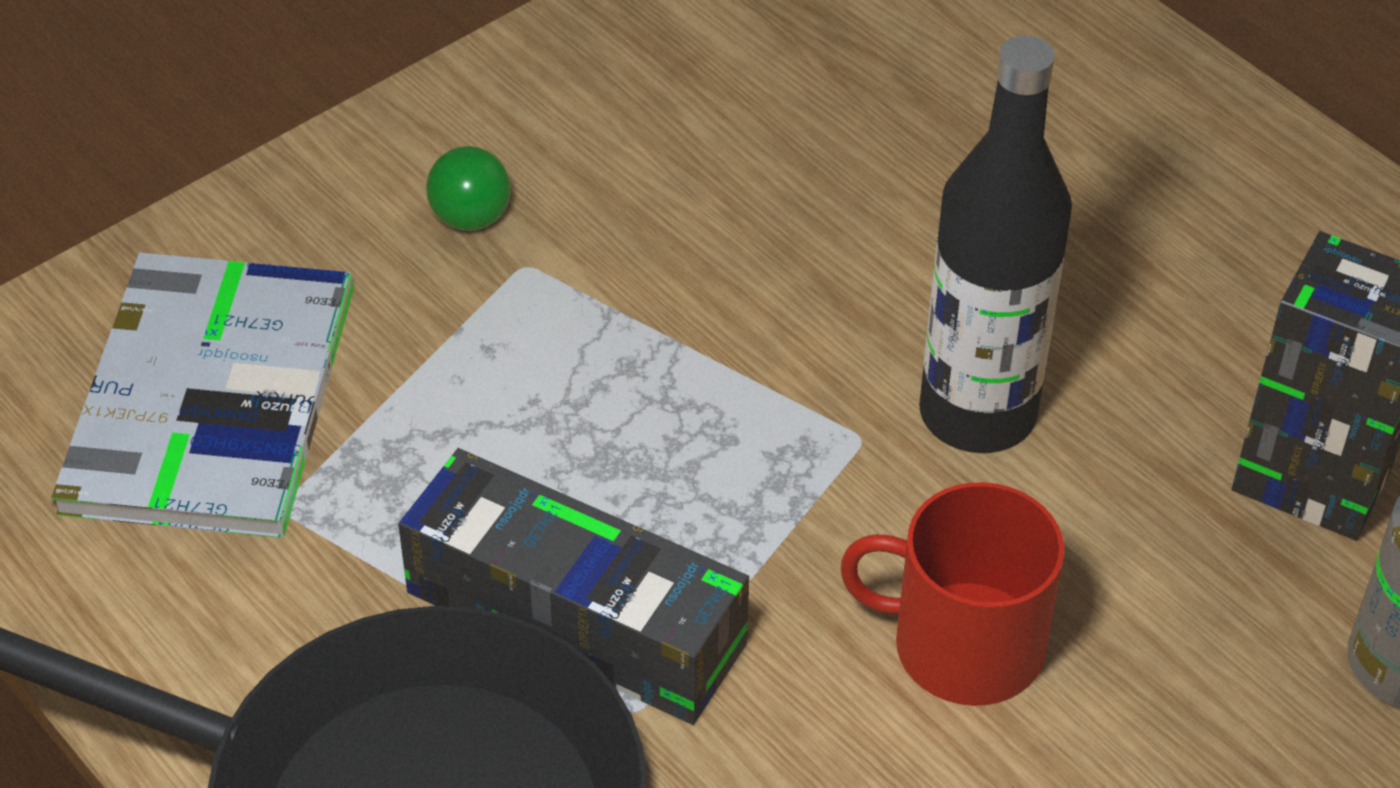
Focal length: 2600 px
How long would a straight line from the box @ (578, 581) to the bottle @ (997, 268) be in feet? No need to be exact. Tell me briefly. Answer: I get 1 foot.
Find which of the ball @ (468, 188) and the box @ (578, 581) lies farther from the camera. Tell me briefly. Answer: I'd go with the ball.
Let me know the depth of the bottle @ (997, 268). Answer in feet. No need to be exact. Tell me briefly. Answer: I'd say 5 feet.
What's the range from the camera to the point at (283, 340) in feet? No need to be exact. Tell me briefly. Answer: About 5 feet.
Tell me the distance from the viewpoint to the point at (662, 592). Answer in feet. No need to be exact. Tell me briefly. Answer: Looks like 5 feet.
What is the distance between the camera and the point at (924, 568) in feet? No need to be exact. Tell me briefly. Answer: It's 5 feet away.
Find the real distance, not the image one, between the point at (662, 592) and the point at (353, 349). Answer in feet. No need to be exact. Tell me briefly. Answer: The distance is about 1 foot.
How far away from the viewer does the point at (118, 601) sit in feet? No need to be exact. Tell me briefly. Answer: Close to 5 feet.
